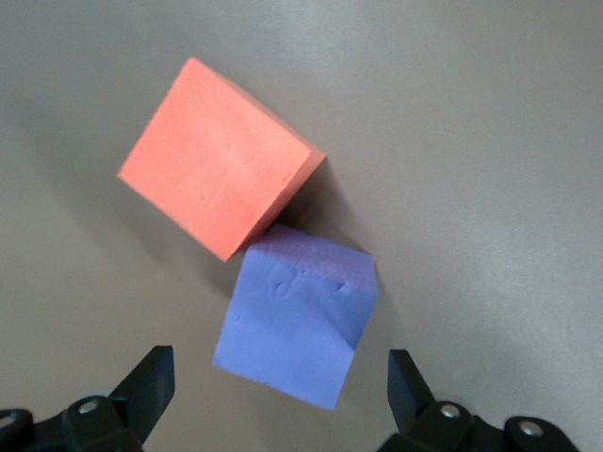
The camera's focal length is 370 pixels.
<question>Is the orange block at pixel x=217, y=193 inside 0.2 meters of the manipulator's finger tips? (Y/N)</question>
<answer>Y</answer>
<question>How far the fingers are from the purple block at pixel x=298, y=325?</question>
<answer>0.024 meters from the fingertips.</answer>
